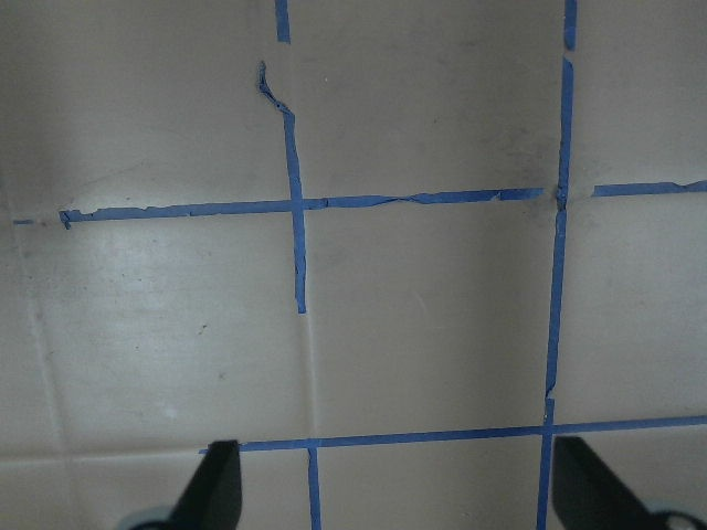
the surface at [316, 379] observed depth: 49.3 centimeters.
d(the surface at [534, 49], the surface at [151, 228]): 36.3 centimeters.
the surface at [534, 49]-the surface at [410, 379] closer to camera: The surface at [534, 49].
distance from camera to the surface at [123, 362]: 48.2 centimeters.
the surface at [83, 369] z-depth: 48.2 centimeters.
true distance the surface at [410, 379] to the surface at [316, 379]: 9.1 centimeters.
